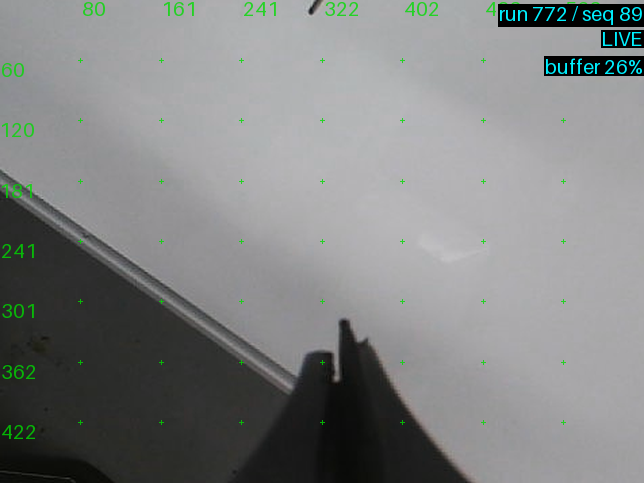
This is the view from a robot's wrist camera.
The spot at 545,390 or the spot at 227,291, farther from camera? spot at 227,291
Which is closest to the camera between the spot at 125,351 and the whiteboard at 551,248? whiteboard at 551,248
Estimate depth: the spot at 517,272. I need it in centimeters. 32.9
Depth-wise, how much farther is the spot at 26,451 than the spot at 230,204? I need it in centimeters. 62.3
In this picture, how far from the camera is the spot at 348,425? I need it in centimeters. 9.0
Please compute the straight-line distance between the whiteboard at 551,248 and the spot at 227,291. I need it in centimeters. 21.9
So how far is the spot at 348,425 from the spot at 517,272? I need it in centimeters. 25.7
